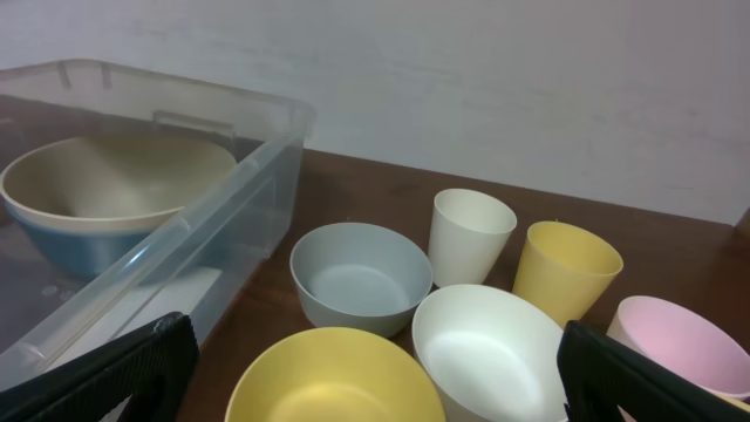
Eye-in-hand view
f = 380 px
Prompt: Estimate the position of the yellow cup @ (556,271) with respect to the gripper's fingertips: three numbers x, y, z in inches, camera axes x right, y down, z forward.
Response: (5.7, 0.5, 8.0)

